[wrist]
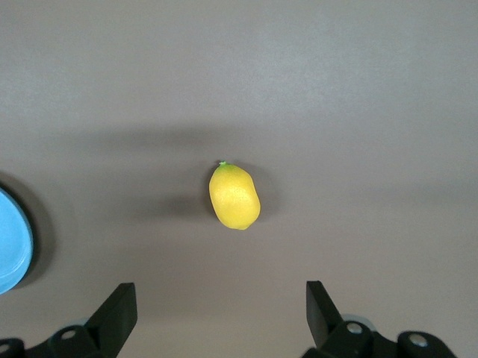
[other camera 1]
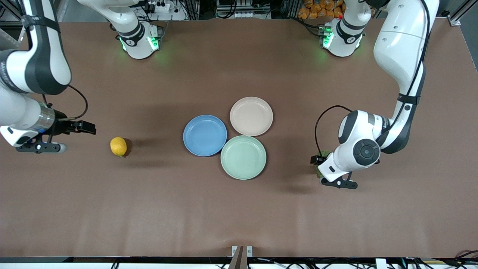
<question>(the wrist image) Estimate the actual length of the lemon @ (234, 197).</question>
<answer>4 inches.</answer>
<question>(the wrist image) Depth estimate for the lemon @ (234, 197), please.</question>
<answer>14 inches.</answer>
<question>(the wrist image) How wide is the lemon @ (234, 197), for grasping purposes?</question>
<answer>2 inches.</answer>
